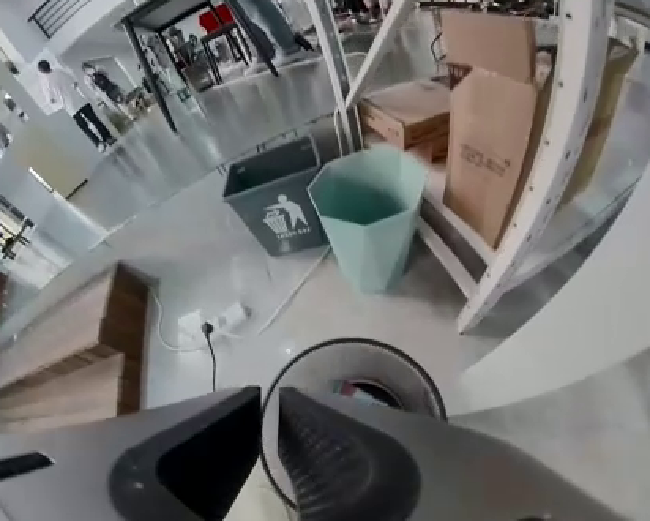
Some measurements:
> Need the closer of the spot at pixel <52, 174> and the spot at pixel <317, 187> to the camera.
the spot at pixel <317, 187>
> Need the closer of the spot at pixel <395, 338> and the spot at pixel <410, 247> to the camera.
the spot at pixel <395, 338>
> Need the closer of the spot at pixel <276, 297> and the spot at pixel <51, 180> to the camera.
the spot at pixel <276, 297>
